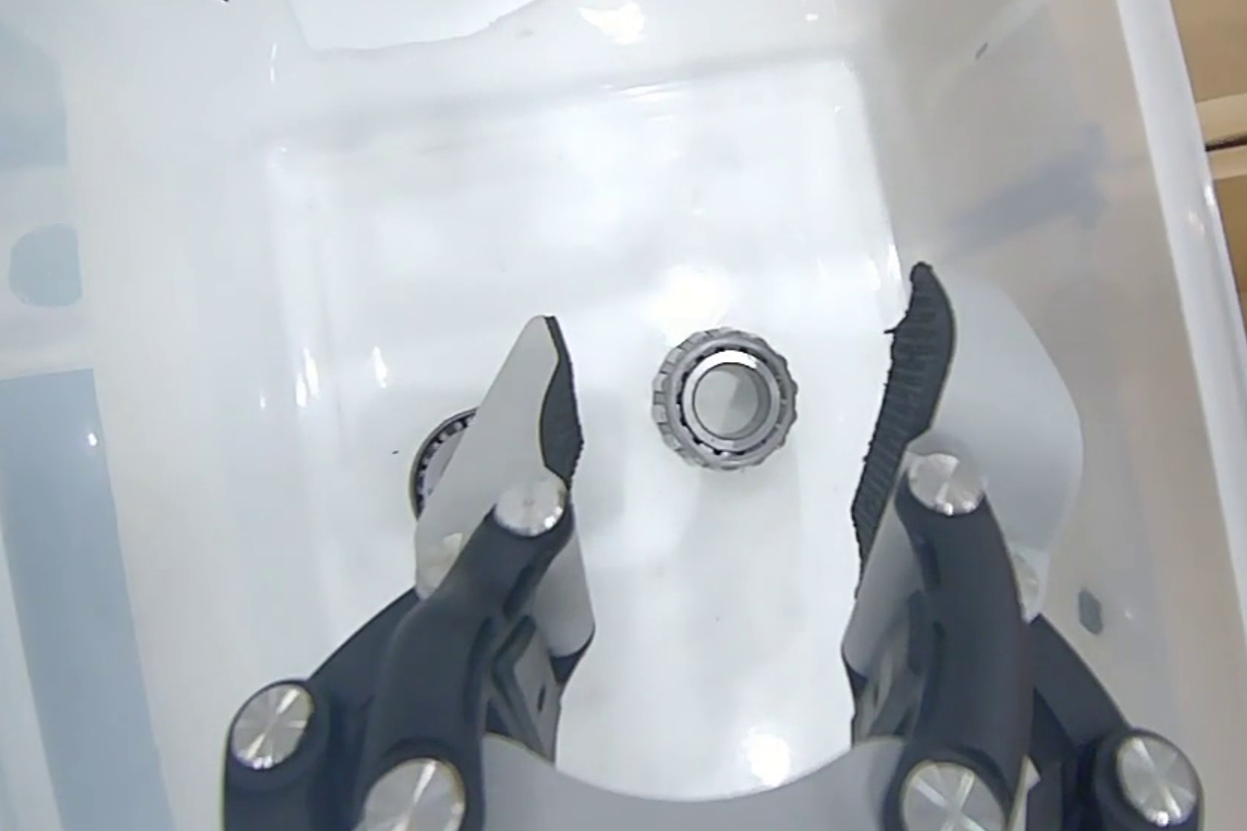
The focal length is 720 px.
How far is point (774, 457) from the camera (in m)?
0.199
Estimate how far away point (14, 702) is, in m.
0.090
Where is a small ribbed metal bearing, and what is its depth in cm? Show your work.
Position in the image: (723, 399)
Edges: (651, 400), (795, 400)
Apparent size = 795 - 651 = 144 px
True size ≈ 3.7 cm
Distance from the camera = focal length * true size / apparent size = 720 * 3.7 / 144 = 18.5 cm
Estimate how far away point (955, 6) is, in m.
0.157
